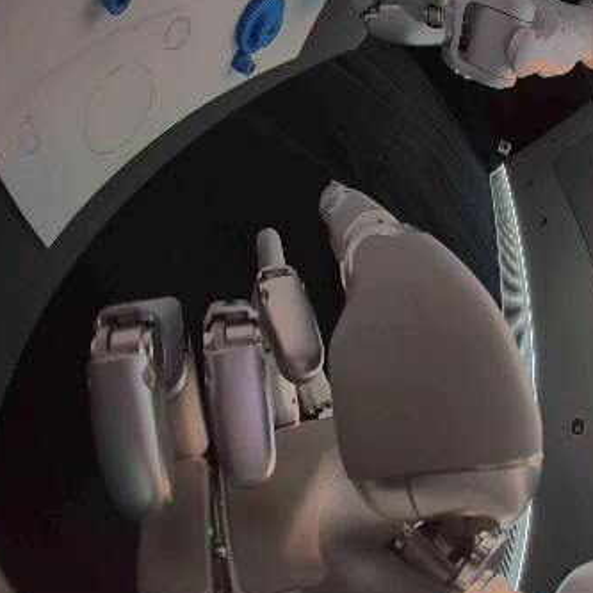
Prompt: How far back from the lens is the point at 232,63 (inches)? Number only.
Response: 8.3

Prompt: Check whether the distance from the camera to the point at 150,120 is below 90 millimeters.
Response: No

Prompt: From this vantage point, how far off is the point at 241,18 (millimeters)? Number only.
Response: 165

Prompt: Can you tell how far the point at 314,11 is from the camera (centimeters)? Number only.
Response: 24.3

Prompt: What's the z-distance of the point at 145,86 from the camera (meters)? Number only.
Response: 0.144

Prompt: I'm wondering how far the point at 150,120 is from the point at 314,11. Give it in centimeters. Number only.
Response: 25.3

